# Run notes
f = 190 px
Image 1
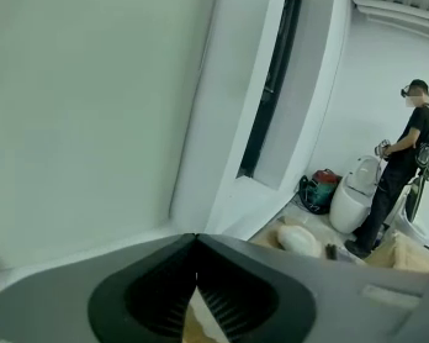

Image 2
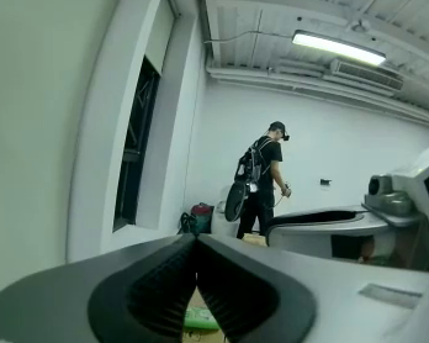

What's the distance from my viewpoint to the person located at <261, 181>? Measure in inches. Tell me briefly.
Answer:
Roughly 88.6 inches.
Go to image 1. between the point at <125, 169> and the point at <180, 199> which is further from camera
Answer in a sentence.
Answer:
It's the point at <180, 199>.
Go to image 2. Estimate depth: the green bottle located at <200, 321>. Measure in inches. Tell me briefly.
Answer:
22.5 inches or so.
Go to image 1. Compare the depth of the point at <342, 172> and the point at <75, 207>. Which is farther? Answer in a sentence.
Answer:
The point at <342, 172> is further away.
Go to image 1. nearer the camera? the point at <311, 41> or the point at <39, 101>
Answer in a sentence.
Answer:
It looks like the point at <39, 101> is nearer.
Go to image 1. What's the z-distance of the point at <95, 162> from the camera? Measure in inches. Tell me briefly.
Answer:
17.3 inches, roughly.
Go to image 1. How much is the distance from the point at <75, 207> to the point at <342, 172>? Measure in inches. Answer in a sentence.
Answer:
They're about 111.3 inches apart.
